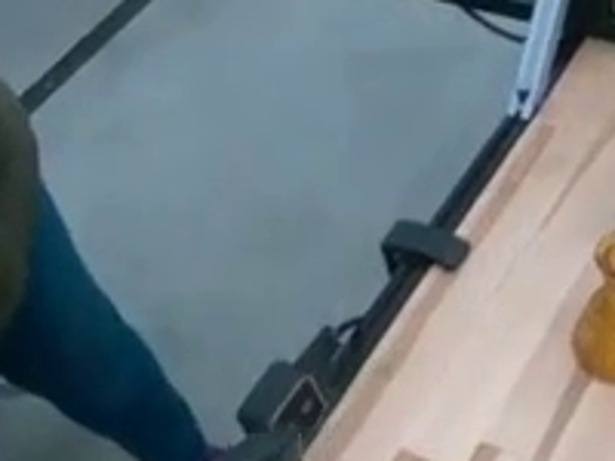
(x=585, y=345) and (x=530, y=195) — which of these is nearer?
(x=585, y=345)

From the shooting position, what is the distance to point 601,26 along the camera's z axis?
81.0 cm

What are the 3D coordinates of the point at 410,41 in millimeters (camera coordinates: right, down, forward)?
(218, -388, 2078)

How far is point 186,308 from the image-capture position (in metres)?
1.76

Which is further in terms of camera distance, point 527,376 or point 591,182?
point 591,182

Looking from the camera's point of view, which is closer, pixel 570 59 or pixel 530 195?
pixel 530 195

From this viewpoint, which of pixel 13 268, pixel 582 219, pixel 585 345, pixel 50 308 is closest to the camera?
pixel 585 345

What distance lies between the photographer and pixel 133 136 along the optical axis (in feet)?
6.83

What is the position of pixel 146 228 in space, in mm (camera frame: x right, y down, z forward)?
(-291, 1, 1909)

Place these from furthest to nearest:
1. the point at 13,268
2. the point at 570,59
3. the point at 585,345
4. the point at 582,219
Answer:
the point at 13,268 > the point at 570,59 > the point at 582,219 > the point at 585,345

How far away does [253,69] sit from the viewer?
2.13m

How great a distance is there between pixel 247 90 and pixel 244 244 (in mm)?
410

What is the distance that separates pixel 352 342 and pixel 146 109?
153.9cm

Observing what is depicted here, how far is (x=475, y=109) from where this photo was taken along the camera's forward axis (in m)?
1.90

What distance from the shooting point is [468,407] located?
2.031 ft

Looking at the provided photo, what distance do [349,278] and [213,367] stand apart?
0.893 feet

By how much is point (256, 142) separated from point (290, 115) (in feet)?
0.30

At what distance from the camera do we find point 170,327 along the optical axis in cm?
174.5

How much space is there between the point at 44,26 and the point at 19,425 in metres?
1.05

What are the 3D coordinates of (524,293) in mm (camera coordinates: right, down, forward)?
(148, 43, 666)

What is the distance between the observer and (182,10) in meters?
2.31

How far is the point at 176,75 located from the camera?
2172 mm

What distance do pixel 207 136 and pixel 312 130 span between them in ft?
0.70
